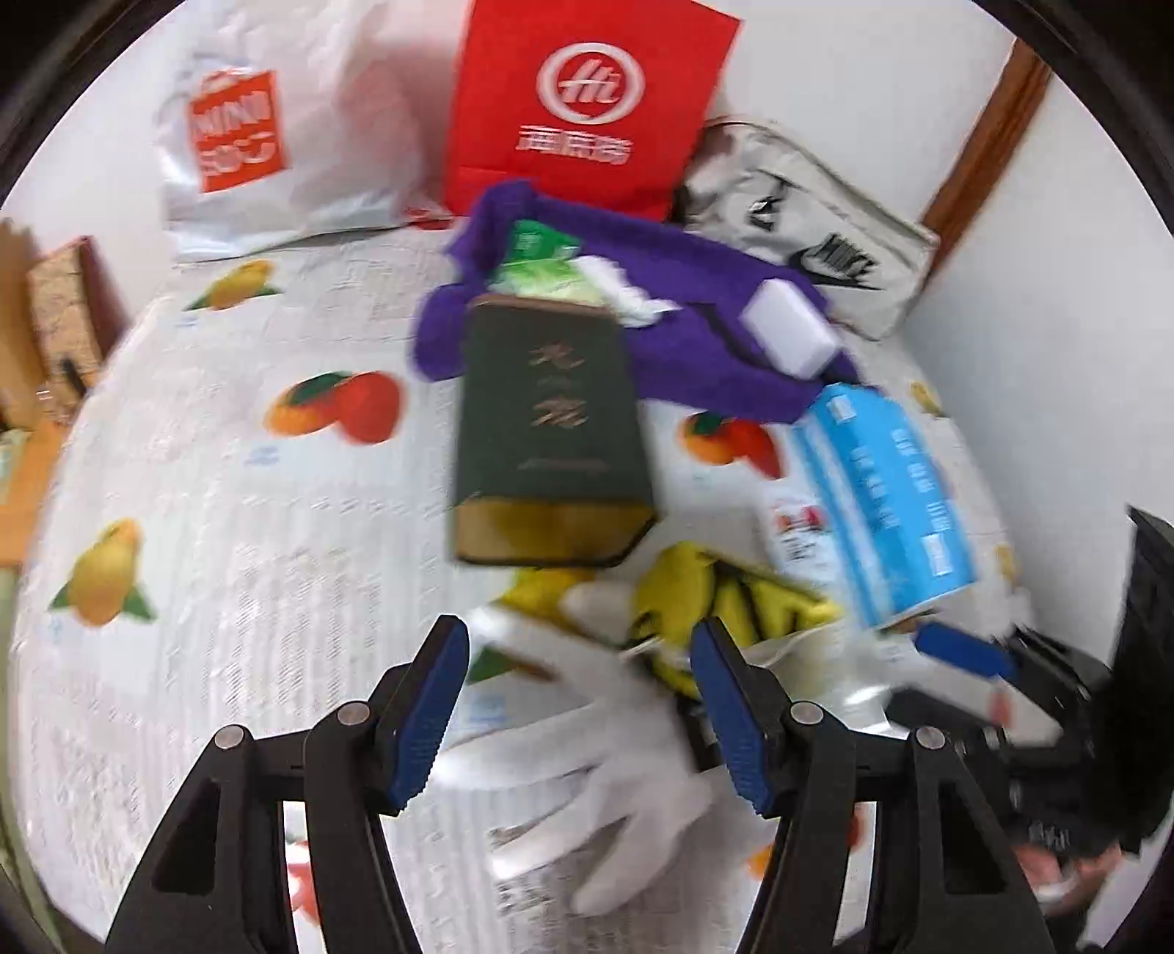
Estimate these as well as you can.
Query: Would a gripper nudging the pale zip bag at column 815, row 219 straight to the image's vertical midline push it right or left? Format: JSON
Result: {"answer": "left"}
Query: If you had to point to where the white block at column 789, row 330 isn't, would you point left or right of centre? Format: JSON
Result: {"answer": "left"}
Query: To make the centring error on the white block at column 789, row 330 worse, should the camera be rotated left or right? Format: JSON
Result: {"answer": "left"}
